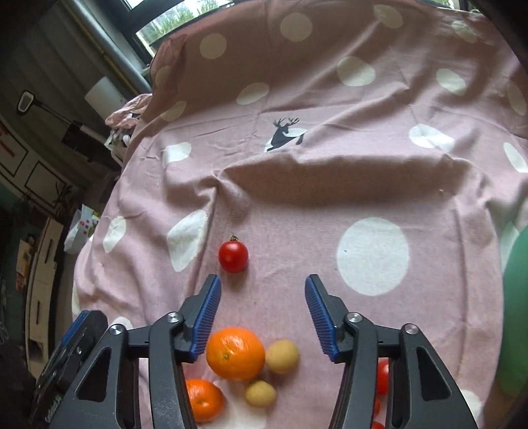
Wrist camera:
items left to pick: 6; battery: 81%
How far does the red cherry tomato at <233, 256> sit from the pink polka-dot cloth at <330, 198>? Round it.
11 centimeters.
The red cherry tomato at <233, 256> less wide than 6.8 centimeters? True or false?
True.
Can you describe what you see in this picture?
My gripper's two dark fingers are over a pink cloth with pale polka dots and a deer print, with a small red tomato, orange and brownish round items lying on it, and a green object at the right edge.
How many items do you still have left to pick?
6 items
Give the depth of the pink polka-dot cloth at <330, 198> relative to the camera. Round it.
19 centimeters.
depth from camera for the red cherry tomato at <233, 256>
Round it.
18 centimeters.
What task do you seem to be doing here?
I seem to be picking up small round items, such as fruits or vegetables, from a cloth.
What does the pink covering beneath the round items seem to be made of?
Fabric
